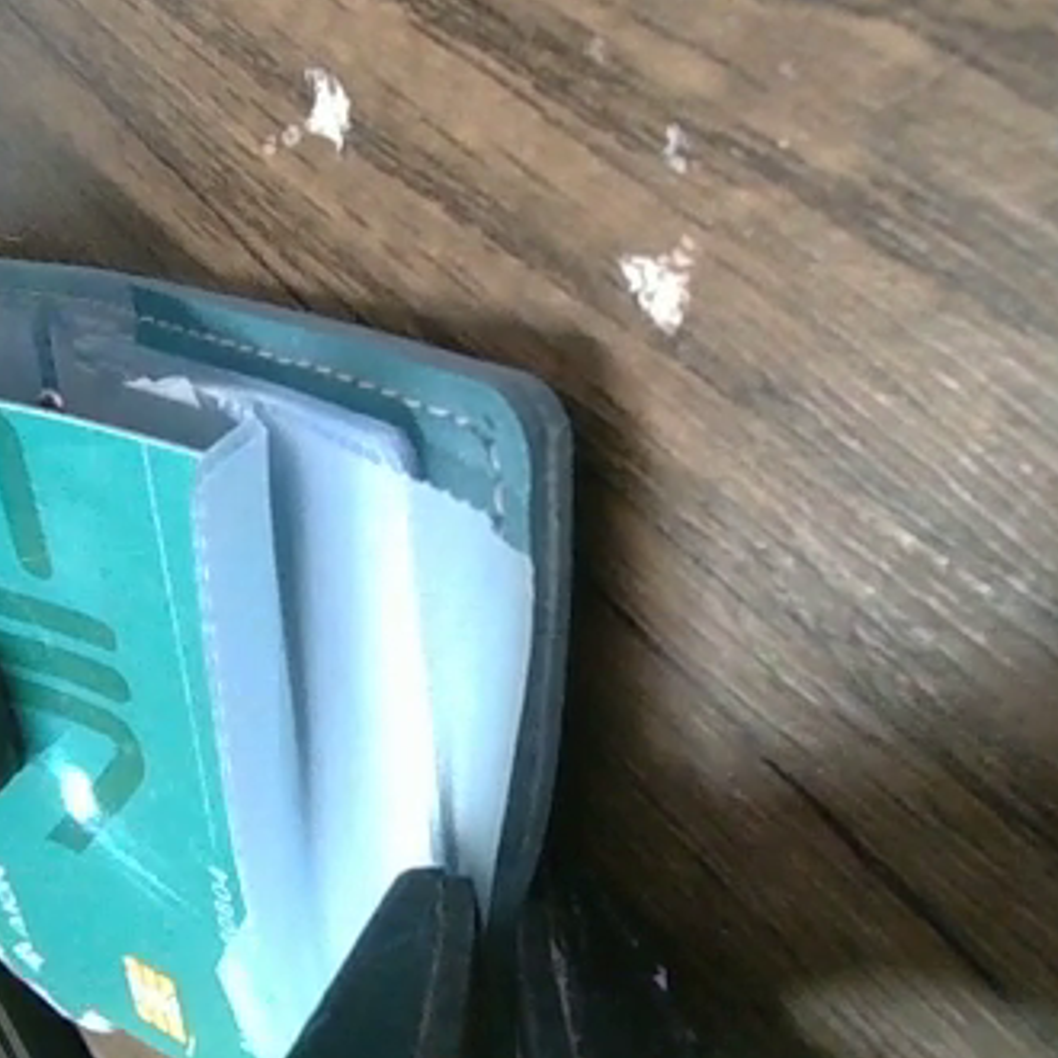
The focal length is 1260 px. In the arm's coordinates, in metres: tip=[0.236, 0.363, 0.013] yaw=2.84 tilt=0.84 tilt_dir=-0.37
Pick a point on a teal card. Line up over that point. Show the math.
Teal card: pixel (30, 537)
Going straight down, the gripper lands at: (498, 941)
Error right in the image ≈ -0.048 m
Error up in the image ≈ 0.022 m
Image right, in the arm's axes = (cos(yaw), sin(yaw)) = (cos(2.84), sin(2.84)) = (-0.955, 0.297)
Image up, in the arm's axes = (-sin(yaw), cos(yaw)) = (-0.297, -0.955)
Move = error right * image right + error up * image up = -0.048 * (-0.955, 0.297) + 0.022 * (-0.297, -0.955) = (0.039, -0.035) m
Goal = tip + move = (0.236, 0.363) + (0.039, -0.035) = (0.275, 0.328) m
Length of the move = sqrt(0.039^2 + (-0.035)^2) = 0.052 m
Lined up before the move (within 0.02 m)? 0.052 >= 0.02, so no
